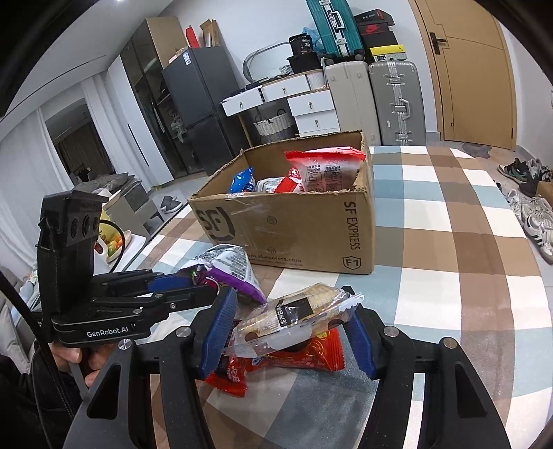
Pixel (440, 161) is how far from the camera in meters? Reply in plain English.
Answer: The distance from the camera to pixel (440, 161) is 0.369 metres.
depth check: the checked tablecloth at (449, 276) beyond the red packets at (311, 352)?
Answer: Yes
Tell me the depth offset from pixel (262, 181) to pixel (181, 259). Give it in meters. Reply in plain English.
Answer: The extra depth of pixel (181, 259) over pixel (262, 181) is 0.051 metres.
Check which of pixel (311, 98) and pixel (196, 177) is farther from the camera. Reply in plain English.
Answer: Of pixel (311, 98) and pixel (196, 177), the more remote from the camera is pixel (196, 177).
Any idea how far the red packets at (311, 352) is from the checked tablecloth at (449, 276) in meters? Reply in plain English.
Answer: The checked tablecloth at (449, 276) lies at a distance from the red packets at (311, 352) of about 0.176 metres.
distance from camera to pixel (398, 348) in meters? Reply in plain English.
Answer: The depth of pixel (398, 348) is 0.065 metres.
